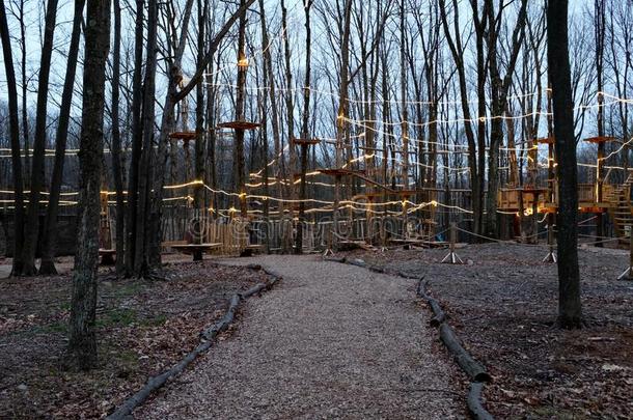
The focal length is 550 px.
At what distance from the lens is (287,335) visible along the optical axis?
6367mm

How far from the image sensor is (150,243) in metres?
11.8

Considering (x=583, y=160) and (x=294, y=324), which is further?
(x=583, y=160)

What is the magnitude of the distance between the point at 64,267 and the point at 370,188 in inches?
496

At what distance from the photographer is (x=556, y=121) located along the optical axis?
21.5ft

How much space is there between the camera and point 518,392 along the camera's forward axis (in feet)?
14.2

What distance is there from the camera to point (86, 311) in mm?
4977

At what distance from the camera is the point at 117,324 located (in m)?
6.76

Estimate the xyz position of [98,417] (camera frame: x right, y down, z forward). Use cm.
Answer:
(-153, 145, 385)

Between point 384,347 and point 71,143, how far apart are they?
44.3 metres

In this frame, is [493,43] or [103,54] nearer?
[103,54]

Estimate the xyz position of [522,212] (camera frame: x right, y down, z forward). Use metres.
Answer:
(7.37, 0.07, 19.67)

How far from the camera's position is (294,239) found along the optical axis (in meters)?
23.0

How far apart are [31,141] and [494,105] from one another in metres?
38.1

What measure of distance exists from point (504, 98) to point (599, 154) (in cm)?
363

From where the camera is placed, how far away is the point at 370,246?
18312 millimetres

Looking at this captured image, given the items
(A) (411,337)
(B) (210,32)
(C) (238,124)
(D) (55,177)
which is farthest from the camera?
(B) (210,32)

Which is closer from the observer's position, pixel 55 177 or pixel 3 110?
pixel 55 177

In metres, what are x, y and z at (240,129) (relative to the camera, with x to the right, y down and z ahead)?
(-2.33, -2.48, 16.81)

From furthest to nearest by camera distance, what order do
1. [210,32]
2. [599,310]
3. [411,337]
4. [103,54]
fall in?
[210,32] > [599,310] > [411,337] > [103,54]

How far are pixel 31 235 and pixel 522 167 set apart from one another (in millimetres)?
19918

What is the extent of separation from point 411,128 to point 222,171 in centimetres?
1357

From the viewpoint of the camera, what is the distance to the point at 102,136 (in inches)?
198
